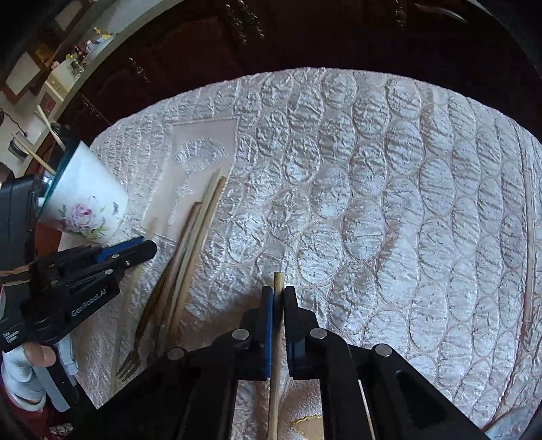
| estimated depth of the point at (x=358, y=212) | 0.138 m |
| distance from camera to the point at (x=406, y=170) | 0.128 m |
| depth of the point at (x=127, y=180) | 0.246 m |
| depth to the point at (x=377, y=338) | 0.106 m |
